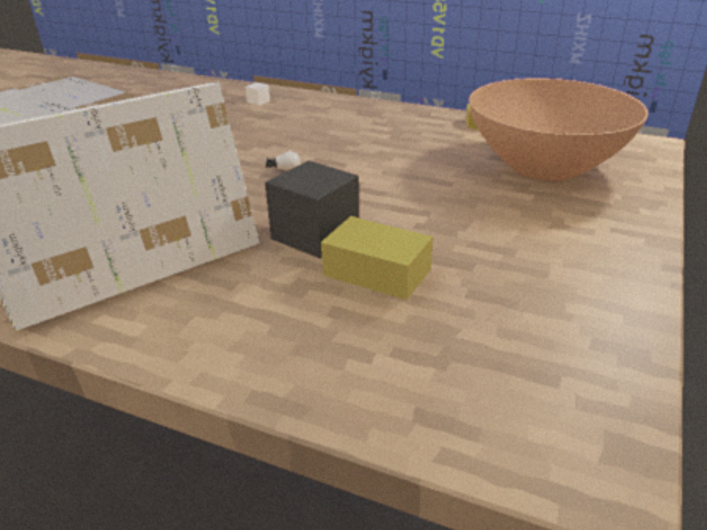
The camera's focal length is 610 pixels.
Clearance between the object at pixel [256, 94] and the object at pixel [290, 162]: 201 mm
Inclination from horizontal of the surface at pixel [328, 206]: 90 deg
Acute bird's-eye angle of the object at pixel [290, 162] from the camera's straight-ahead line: 85 deg
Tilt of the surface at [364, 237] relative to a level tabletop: 0 deg
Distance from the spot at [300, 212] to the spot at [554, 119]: 334 mm
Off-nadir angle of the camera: 57 deg
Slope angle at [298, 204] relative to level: 90 deg
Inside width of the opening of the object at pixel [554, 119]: 161 mm
